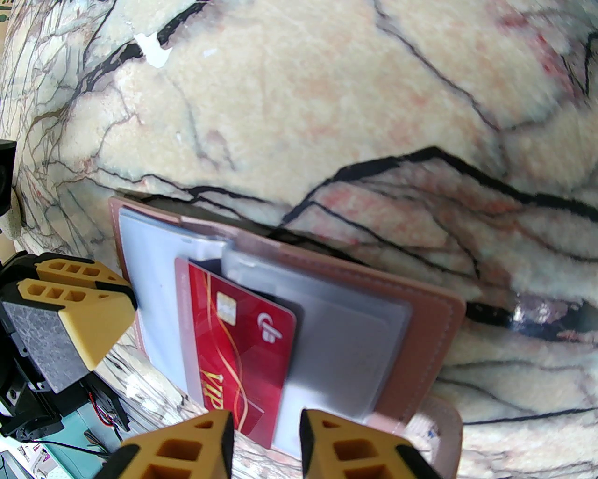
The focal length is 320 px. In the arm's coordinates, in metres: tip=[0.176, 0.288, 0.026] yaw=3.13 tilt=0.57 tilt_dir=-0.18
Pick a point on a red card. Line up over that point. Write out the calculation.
Red card: pixel (242, 346)
Spot straight below the gripper: (298, 371)
Gap right in the image ≈ -0.022 m
Gap up in the image ≈ 0.003 m
Image right, in the arm's axes = (cos(yaw), sin(yaw)) = (cos(3.13), sin(3.13)) = (-1.000, 0.012)
Image up, in the arm's axes = (-sin(yaw), cos(yaw)) = (-0.012, -1.000)
Move = gap right × image right + gap up × image up = -0.022 × (-1.000, 0.012) + 0.003 × (-0.012, -1.000) = (0.022, -0.003) m
New position = tip + move = (0.176, 0.288) + (0.022, -0.003) = (0.198, 0.285) m
Length of the move = √(0.022² + (-0.003)²) = 0.022 m
Lined up before moving (within 0.02 m)? 0.022 ≥ 0.02, so no
